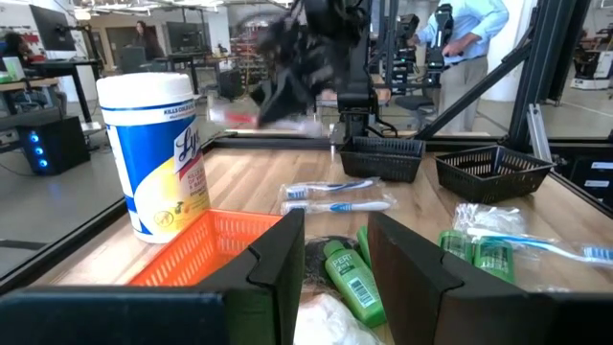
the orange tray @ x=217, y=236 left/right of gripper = left
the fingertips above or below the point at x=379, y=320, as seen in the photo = above
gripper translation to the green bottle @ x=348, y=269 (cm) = right by 2.9 / down by 14.2 / forward by 16.7
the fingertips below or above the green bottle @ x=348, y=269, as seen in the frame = above
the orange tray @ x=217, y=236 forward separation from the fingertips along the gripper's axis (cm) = 23.7
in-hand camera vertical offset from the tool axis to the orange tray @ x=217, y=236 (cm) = down by 14.6
